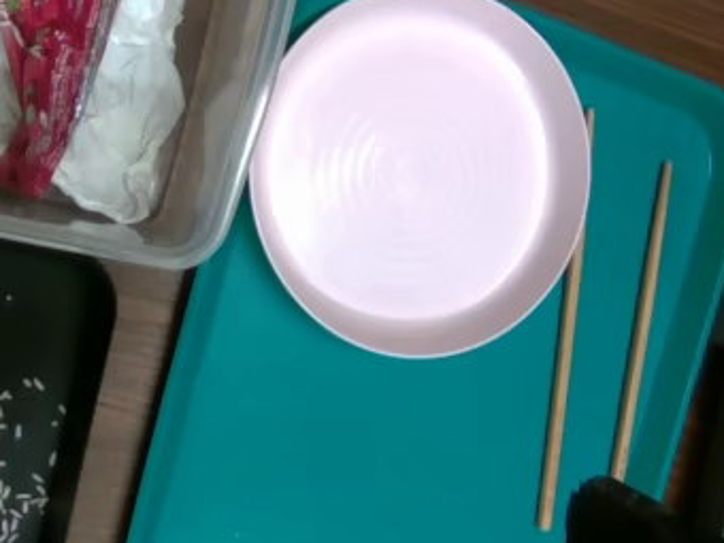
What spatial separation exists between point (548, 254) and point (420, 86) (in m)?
0.116

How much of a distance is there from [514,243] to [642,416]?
0.140 metres

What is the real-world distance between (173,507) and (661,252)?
1.035ft

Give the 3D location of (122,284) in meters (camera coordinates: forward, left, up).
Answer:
(0.323, 0.116, -0.006)

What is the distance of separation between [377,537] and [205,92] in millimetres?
254

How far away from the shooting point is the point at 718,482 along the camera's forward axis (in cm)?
45.0

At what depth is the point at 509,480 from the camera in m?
0.418

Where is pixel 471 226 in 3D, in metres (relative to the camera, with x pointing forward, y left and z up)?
(0.388, -0.057, 0.024)

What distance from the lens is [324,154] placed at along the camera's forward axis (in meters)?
0.349

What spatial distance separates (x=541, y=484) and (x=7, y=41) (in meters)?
0.368

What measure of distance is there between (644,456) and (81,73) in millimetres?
385

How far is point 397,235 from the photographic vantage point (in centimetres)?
37.1

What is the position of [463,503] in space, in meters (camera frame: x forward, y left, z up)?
(0.407, -0.055, -0.131)

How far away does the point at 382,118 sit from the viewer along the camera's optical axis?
360mm

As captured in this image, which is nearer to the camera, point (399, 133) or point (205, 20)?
point (205, 20)

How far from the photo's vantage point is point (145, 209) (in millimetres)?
312

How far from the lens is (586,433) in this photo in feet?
1.429

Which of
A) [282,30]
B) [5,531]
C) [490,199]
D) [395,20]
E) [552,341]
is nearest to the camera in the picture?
[282,30]

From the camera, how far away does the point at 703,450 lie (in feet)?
1.542

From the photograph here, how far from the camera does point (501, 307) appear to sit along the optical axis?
0.392 metres

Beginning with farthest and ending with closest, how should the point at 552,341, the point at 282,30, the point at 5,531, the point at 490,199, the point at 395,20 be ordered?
the point at 552,341, the point at 490,199, the point at 395,20, the point at 5,531, the point at 282,30

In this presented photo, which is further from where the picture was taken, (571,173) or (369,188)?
(571,173)

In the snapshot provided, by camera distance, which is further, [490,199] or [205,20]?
[490,199]
